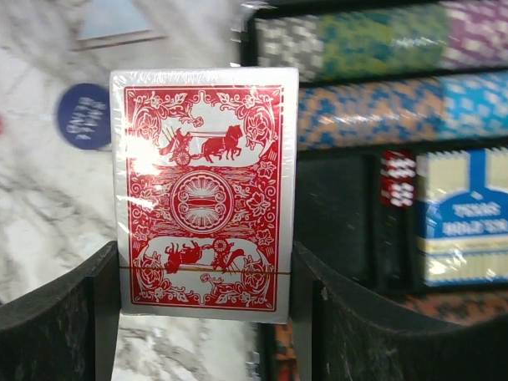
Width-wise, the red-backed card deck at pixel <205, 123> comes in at 62 mm.
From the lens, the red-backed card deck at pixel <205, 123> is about 123 mm away.
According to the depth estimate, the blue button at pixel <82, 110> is 261 mm from the camera.
